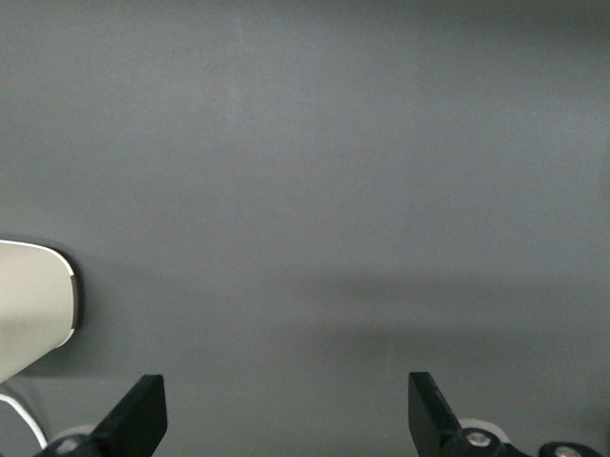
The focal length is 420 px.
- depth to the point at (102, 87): 50 centimeters
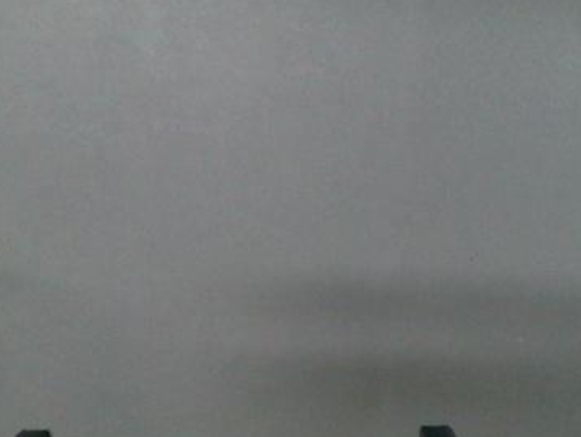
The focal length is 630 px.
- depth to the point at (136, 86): 50 centimeters
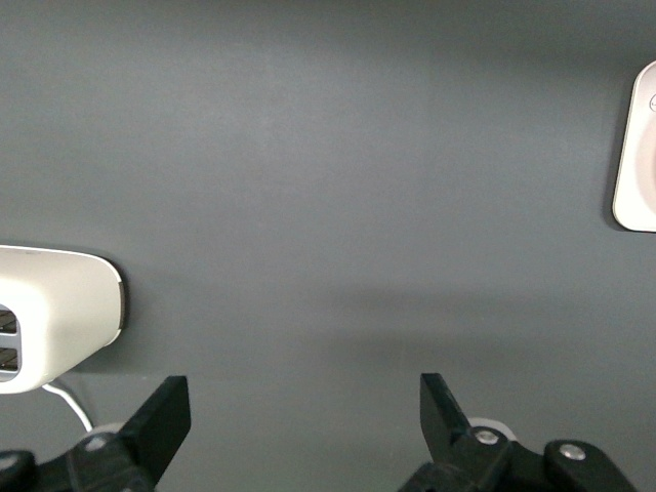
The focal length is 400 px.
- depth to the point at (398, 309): 57 centimeters
